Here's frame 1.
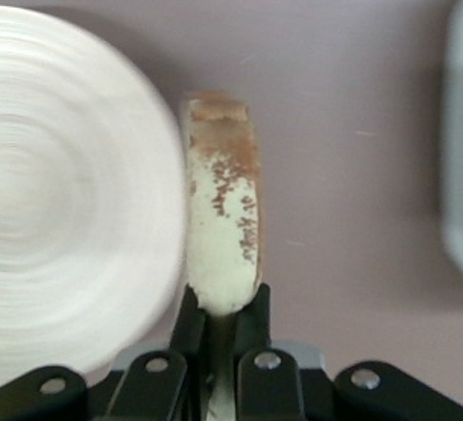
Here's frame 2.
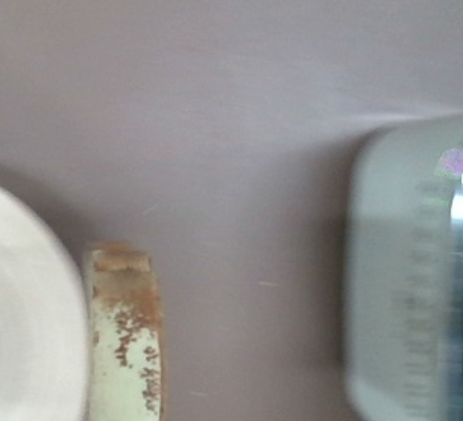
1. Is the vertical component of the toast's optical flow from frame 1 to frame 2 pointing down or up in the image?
Down.
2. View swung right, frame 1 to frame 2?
Yes.
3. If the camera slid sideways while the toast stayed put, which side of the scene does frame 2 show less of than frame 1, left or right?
Left.
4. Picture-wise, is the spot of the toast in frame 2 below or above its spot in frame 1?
Below.
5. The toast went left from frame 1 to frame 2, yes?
Yes.
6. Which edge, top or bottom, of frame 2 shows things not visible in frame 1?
Top.
